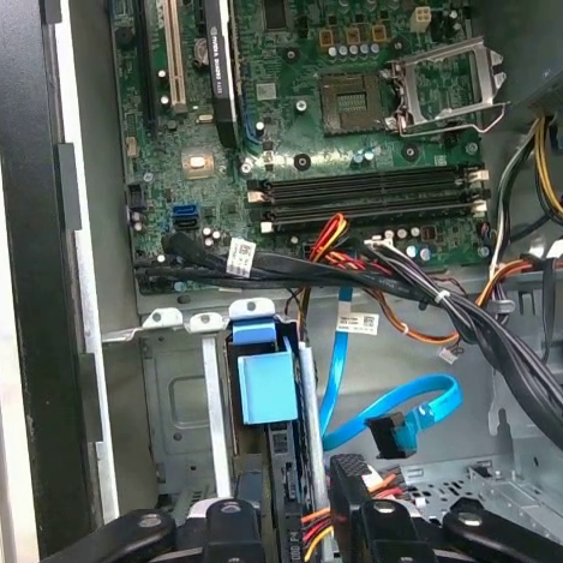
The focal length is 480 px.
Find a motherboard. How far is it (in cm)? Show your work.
Location: (259, 105)
Opposite edges: (123, 134), (478, 134)
Size in pixels = 478 - 123 = 355 px
Real size: about 24.4 cm
Distance from the camera = focal length * real size / size in pixels = 480 * 24.4 / 355 = 33.0 cm
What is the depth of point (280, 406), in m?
0.183
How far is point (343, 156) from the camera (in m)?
0.327
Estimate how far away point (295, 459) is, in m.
0.190
